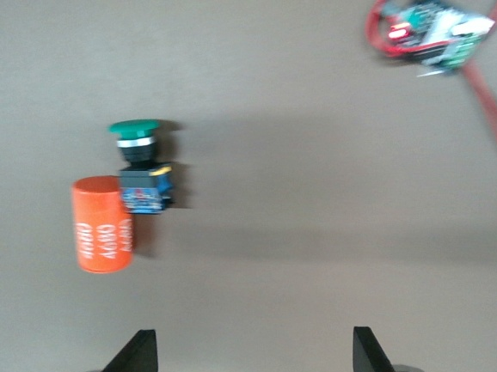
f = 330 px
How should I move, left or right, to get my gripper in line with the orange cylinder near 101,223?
left
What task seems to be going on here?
The gripper seems to be about to pick up or move one of the objects on the grey surface, though the exact task isn't clear.
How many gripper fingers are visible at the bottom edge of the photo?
Two gripper fingers are visible at the bottom edge.
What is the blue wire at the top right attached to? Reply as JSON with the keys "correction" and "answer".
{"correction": "The wire at the top right is red, not blue.", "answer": "It is bundled with a blurry item that looks like electronic parts."}
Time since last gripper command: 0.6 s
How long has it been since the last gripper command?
It has been 0.6 s since the last gripper command.
